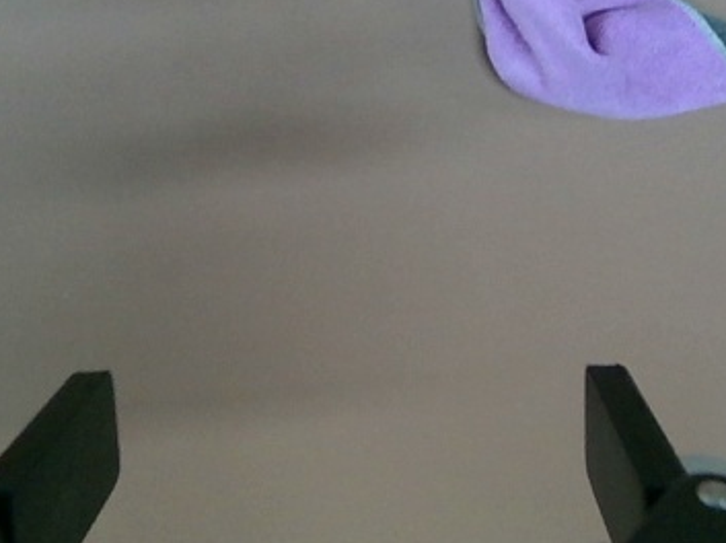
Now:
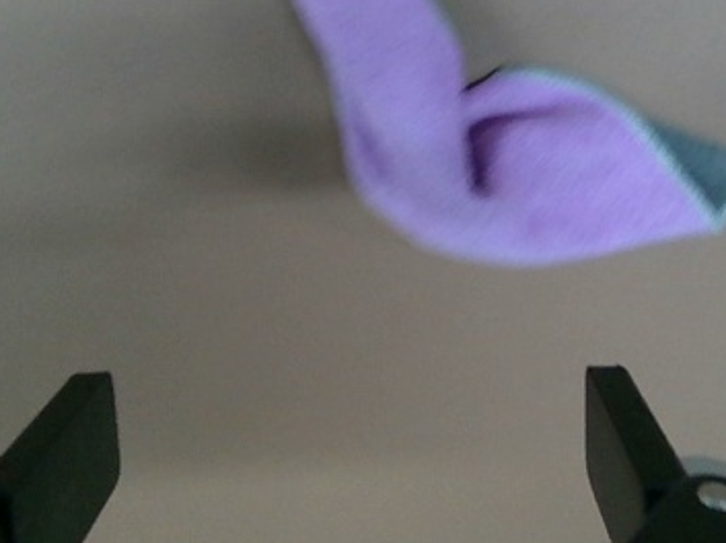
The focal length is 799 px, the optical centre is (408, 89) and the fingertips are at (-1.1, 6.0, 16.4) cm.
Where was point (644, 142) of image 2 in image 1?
[703, 28]
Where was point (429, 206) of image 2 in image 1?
[561, 63]
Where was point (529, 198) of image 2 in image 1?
[625, 66]
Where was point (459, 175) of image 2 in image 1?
[581, 42]
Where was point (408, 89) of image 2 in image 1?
out of view
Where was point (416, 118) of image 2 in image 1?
[550, 1]
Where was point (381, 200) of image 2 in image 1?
[518, 70]
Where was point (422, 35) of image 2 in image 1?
out of view
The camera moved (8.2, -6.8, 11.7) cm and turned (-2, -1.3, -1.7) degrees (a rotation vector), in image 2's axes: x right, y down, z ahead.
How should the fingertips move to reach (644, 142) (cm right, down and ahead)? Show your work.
Match in image 1: (703, 28)
Lens distortion: small
Without the rotation = (703, 28) rotated by (2, 1.3, 1.7) degrees = (727, 8)
Disparity in y = 8 - 142 = -134 px
Pixels from centre = 8 - 89 = -81 px
Depth = (focal length * move down - pixels from centre * move ahead) / disparity = (799 * (-6.8) - (-81) * 11.7) / (-134) = (-5433.2 - (-947.7)) / (-134) = -4485.5 / (-134) = 33.5 cm
Right of the camera = (x - centre x) * depth / focal length = (644 - 408) * 33.5 / 799 = 9.9 cm
Down from the camera = (y - centre y) * depth / focal length = (142 - 89) * 33.5 / 799 = 2.2 cm
From the fingertips = (right, down, depth) - fingertips = (9.9, 2.2, 33.5) - (-1.1, 6.0, 16.4) = (11.0, -3.8, 17.1) cm
Would closing now pinch that exact spot? no
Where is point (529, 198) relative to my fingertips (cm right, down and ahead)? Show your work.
Match in image 1: (625, 66)
Lens distortion: small
Without the rotation = (625, 66) rotated by (2, 1.3, 1.7) degrees = (646, 45)
Disparity in y = 45 - 198 = -153 px
Pixels from centre = 45 - 89 = -44 px
Depth = (focal length * move down - pixels from centre * move ahead) / disparity = (799 * (-6.8) - (-44) * 11.7) / (-153) = (-5433.2 - (-514.8)) / (-153) = -4918.4 / (-153) = 32.1 cm
Right of the camera = (x - centre x) * depth / focal length = (529 - 408) * 32.1 / 799 = 4.9 cm
Down from the camera = (y - centre y) * depth / focal length = (198 - 89) * 32.1 / 799 = 4.4 cm
From the fingertips = (right, down, depth) - fingertips = (4.9, 4.4, 32.1) - (-1.1, 6.0, 16.4) = (6.0, -1.6, 15.7) cm
Would closing now pinch that exact spot? no
